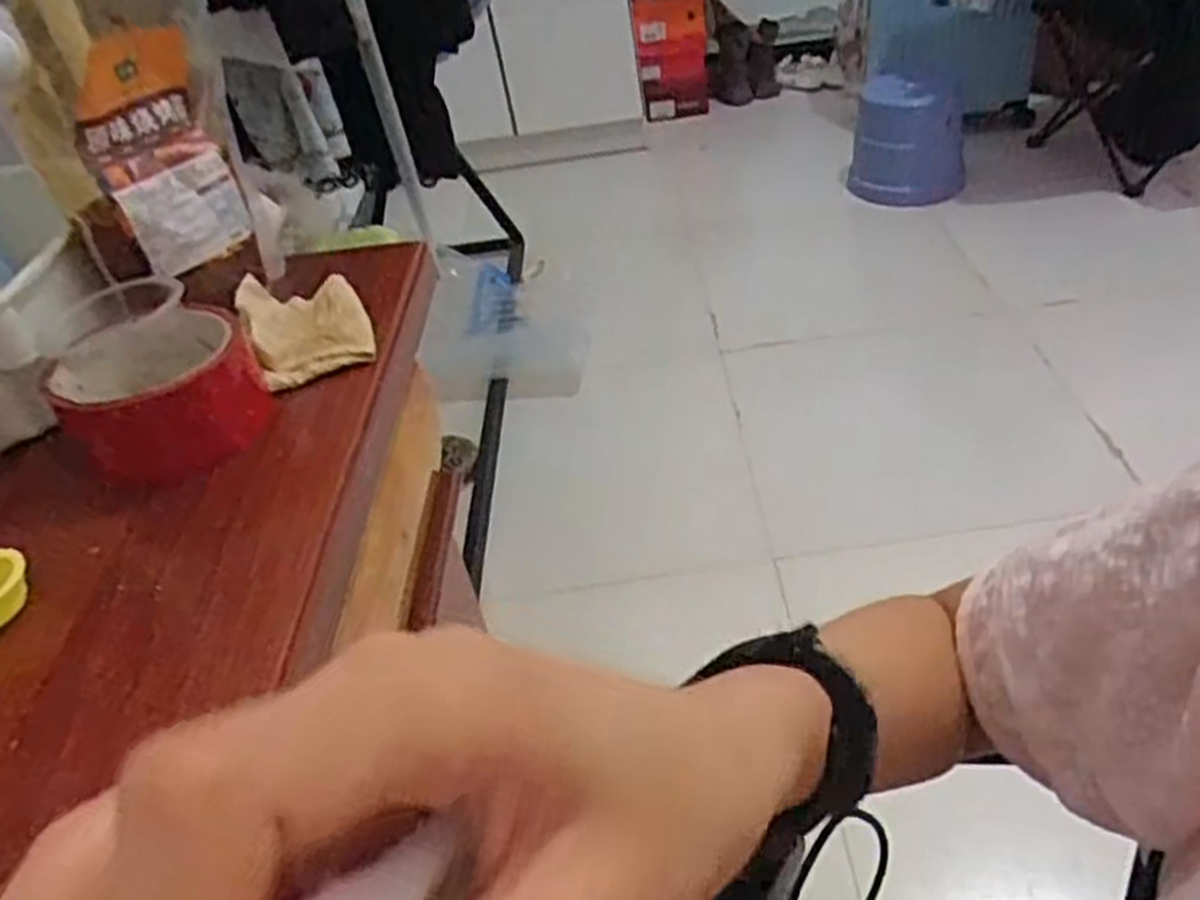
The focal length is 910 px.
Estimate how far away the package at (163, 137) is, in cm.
48.2
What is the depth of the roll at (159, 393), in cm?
43.3
